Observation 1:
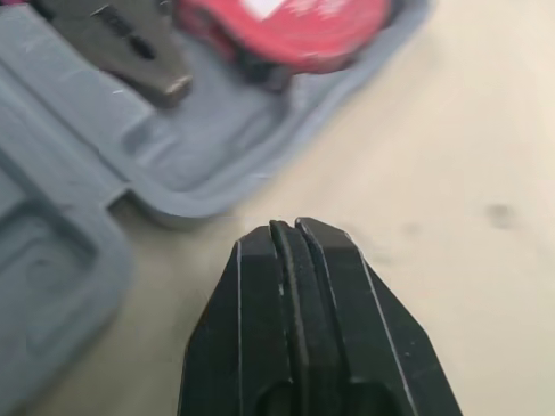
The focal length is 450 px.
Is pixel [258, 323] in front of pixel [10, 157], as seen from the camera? yes
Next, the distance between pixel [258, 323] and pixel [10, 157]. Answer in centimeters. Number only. 7.0
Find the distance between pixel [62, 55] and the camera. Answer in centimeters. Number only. 11.0
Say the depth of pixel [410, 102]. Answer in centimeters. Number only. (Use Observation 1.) 13.9
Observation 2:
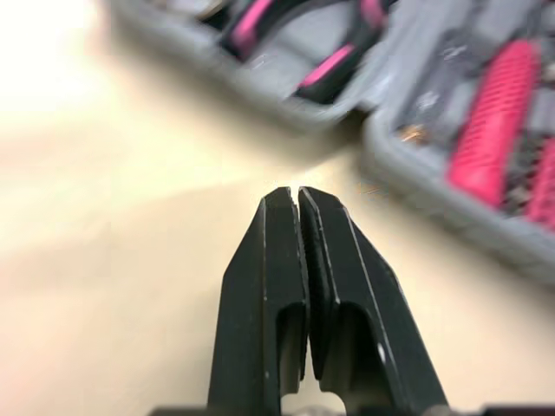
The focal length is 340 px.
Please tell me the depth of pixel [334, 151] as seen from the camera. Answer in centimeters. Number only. 13.3
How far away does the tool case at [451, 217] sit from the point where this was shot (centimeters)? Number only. 12.2
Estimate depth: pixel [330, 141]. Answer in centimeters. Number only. 13.4
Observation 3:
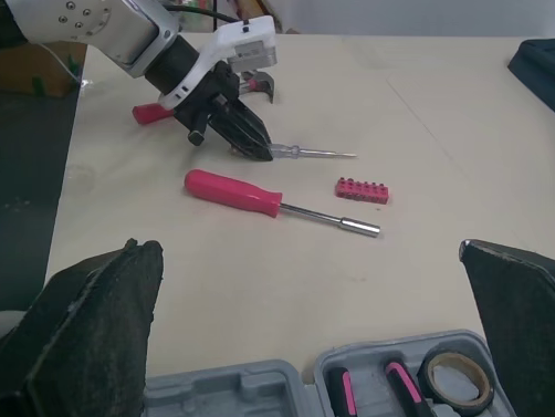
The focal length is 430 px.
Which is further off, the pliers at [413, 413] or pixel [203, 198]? pixel [203, 198]
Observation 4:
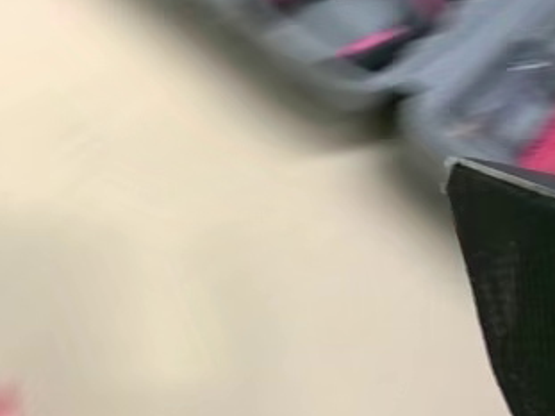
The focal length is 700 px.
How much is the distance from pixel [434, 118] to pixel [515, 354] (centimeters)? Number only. 16.0
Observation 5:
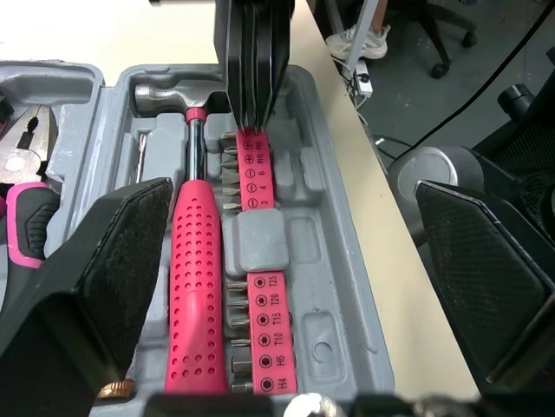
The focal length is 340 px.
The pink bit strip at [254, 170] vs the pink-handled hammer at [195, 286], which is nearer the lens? pink-handled hammer
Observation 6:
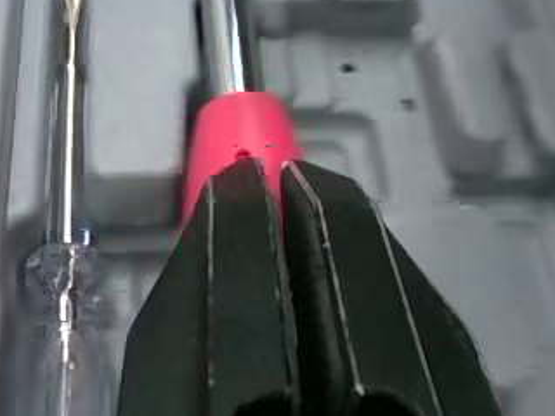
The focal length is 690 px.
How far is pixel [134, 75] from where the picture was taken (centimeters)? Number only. 11.9
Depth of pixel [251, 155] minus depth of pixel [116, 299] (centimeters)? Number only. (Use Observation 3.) 34.7
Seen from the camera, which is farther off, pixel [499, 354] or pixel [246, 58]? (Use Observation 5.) pixel [246, 58]
